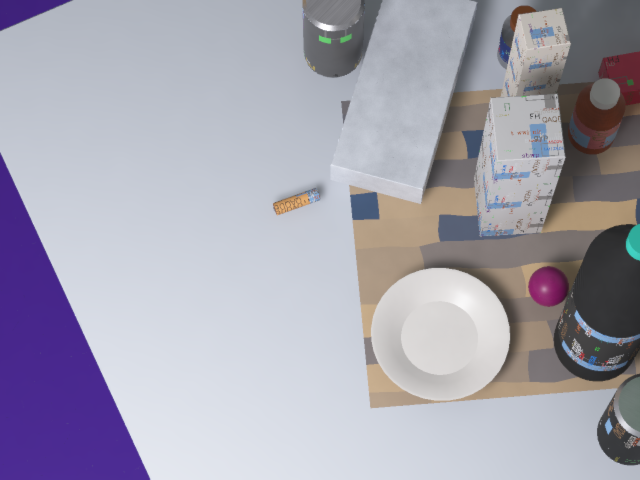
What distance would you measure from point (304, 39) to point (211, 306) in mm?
310

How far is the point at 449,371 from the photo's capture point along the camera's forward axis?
1.839m

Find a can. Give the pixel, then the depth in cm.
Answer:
(333, 35), 186.0 cm

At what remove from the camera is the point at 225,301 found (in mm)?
1871

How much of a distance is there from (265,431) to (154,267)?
0.712ft

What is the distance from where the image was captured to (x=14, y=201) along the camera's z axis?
285.6 centimetres

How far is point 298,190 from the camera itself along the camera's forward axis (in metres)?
1.915

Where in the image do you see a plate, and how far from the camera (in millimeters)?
[440,334], 1853 millimeters

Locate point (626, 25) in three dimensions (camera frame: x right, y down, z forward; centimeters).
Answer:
(34.6, -24.2, 198.3)

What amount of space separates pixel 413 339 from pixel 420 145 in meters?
0.209

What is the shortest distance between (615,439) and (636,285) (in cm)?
21.7

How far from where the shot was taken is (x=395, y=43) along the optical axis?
1.928m

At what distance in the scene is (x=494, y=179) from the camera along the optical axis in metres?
1.743

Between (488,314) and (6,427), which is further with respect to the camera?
(6,427)

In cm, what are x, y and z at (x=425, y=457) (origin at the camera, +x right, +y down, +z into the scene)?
(10.9, 22.4, 181.2)

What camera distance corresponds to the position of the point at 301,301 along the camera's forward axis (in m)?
1.871

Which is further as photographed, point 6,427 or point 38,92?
point 6,427

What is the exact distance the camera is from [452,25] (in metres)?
1.936
